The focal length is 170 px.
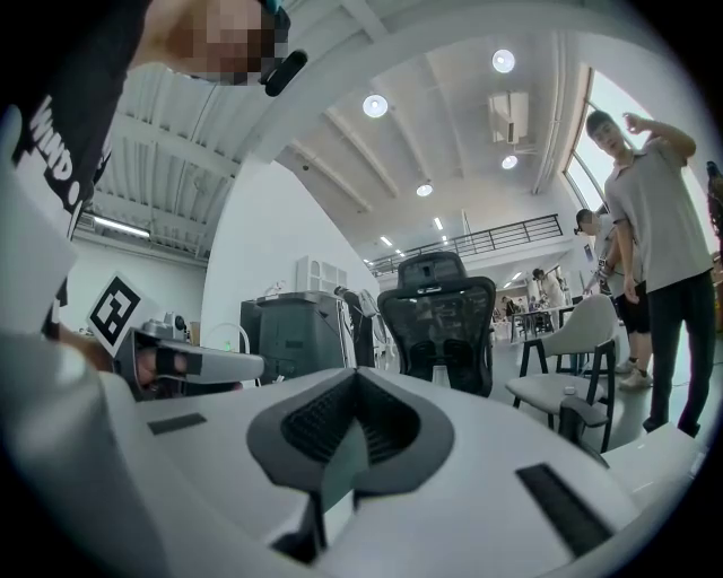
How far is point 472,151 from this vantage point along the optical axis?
371.5 cm

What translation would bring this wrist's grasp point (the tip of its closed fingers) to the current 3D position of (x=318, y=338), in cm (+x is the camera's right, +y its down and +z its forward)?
(-26.1, 27.1, 89.5)

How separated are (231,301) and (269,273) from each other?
3.679ft

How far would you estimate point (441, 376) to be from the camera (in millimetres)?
676

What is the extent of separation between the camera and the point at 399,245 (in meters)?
6.555

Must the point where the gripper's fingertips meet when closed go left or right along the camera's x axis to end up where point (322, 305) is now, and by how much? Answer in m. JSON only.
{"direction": "left", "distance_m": 0.248}

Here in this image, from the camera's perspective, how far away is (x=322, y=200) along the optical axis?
226.12 inches

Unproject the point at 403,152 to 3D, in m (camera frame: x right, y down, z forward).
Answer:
(1.298, -4.084, 4.381)

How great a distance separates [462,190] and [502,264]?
2.782 metres

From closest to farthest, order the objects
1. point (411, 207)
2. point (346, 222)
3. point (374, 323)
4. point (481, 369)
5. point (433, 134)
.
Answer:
1. point (481, 369)
2. point (374, 323)
3. point (433, 134)
4. point (411, 207)
5. point (346, 222)

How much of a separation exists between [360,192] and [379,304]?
6077mm

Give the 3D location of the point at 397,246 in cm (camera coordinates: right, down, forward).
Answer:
(141.1, -155.0, 660.3)

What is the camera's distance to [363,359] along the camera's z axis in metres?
2.057

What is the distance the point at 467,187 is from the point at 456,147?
4.728 ft

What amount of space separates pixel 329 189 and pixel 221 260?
5.383 m

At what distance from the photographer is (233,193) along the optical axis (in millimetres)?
1041

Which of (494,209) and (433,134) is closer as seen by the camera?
(433,134)

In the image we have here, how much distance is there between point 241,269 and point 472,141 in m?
6.070

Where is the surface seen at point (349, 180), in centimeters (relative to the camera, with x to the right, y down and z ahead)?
(-40.8, -358.7, 523.5)

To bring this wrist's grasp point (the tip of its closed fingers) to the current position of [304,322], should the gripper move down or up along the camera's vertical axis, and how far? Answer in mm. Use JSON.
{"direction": "down", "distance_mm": 175}

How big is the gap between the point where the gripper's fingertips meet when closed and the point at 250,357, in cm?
11.1

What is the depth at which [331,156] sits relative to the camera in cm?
434.0

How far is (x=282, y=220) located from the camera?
7.747 feet

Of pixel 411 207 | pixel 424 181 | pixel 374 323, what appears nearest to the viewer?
pixel 374 323

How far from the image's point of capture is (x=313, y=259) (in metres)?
2.546

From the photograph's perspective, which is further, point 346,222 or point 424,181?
point 346,222

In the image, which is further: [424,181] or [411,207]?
[411,207]
